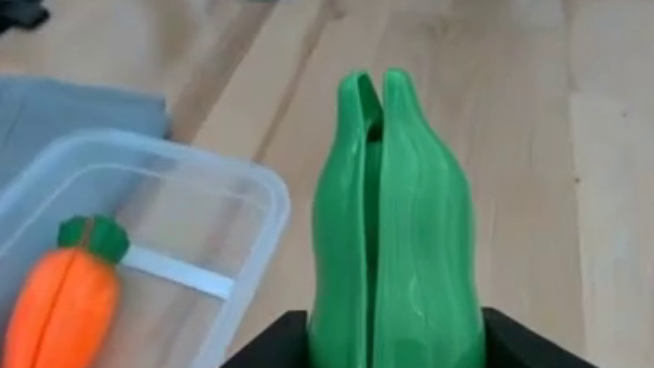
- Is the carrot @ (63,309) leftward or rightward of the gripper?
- left
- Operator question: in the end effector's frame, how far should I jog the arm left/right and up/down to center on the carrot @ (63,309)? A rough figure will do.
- 12 centimeters left; 5 centimeters down
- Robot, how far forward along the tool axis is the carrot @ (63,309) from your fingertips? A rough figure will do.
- 11 centimeters
